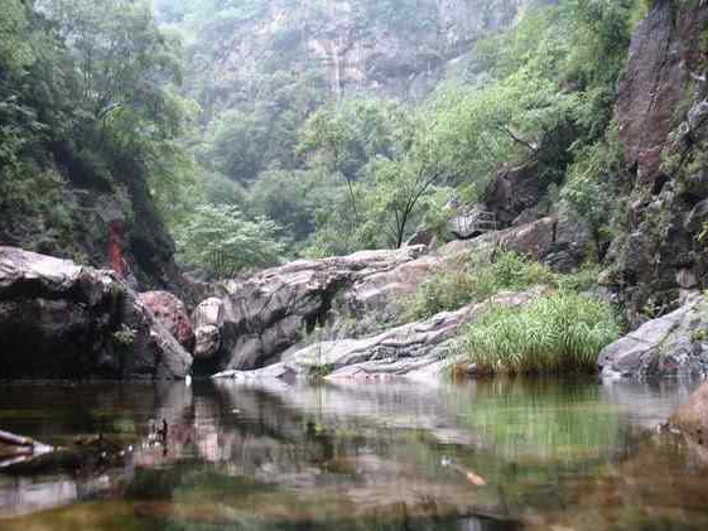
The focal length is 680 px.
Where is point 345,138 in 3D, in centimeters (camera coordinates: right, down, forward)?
(-43, -625, 3331)

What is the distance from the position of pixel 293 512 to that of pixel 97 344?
14.6 meters

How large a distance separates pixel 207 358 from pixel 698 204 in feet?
58.7

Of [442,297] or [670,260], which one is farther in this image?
[442,297]

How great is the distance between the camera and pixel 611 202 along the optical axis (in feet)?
62.0

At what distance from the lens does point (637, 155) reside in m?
17.4

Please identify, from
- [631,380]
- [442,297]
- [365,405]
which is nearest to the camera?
[365,405]

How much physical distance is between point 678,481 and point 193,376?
75.7ft

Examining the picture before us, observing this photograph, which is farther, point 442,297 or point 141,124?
point 141,124

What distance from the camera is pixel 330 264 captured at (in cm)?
2482

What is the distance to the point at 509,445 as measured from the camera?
3.84 metres

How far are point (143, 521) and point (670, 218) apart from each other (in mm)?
14525

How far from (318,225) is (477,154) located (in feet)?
62.7

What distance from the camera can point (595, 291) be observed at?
16.7 meters

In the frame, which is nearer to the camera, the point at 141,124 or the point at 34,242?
the point at 34,242

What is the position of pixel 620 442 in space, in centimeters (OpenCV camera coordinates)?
(153, 102, 392)

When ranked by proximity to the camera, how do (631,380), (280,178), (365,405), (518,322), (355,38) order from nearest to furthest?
(365,405) < (631,380) < (518,322) < (280,178) < (355,38)

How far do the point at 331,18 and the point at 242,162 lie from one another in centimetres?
2594

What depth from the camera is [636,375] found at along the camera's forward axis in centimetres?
1096

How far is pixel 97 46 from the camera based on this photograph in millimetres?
30649

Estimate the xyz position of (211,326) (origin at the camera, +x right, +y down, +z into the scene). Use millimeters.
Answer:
(-5602, 2379, 26662)

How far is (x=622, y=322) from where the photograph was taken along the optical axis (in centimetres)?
1500

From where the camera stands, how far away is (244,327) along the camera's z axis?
2503 centimetres
